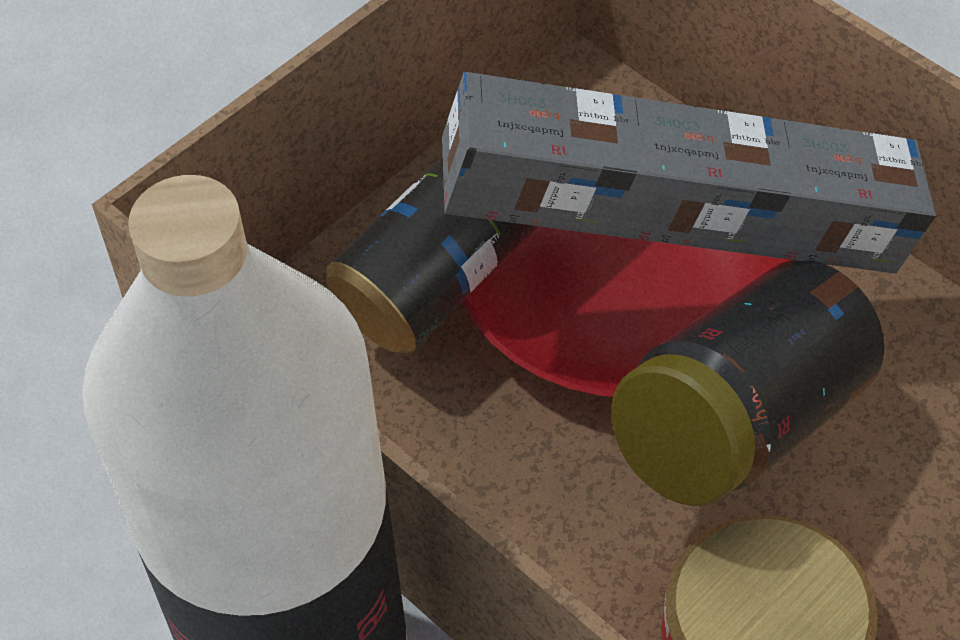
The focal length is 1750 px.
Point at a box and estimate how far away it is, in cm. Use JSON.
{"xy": [682, 175], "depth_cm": 69.6}
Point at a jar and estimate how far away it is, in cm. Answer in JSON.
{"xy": [747, 382], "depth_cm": 66.9}
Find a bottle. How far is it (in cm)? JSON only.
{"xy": [242, 434], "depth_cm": 50.4}
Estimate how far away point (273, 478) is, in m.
0.513
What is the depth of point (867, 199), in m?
0.714
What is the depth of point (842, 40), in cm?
78.2
